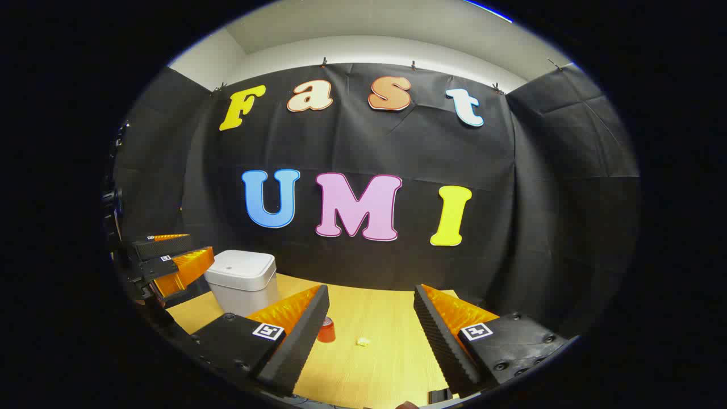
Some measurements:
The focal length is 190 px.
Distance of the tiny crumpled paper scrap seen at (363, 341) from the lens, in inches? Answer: approximately 12.7 inches
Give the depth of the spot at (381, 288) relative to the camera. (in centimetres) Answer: approximately 55.9 centimetres
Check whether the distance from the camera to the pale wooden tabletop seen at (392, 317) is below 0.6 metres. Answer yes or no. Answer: yes
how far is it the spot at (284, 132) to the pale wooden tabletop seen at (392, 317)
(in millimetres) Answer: approximately 682 millimetres
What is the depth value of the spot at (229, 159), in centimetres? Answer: approximately 49.4 centimetres
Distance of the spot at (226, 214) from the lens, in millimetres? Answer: approximately 552 millimetres
